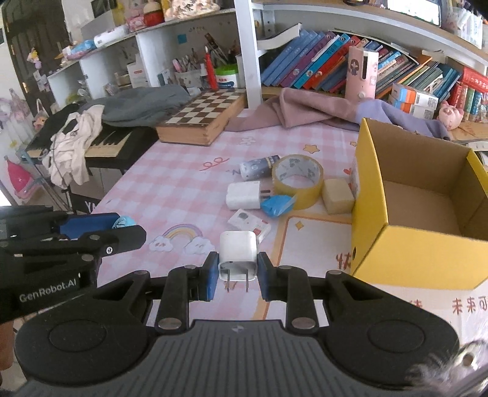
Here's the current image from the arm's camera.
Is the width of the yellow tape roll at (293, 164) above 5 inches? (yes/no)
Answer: No
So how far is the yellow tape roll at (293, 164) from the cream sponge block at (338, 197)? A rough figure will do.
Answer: About 11 centimetres
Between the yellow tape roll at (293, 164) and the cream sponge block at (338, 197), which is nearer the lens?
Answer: The cream sponge block
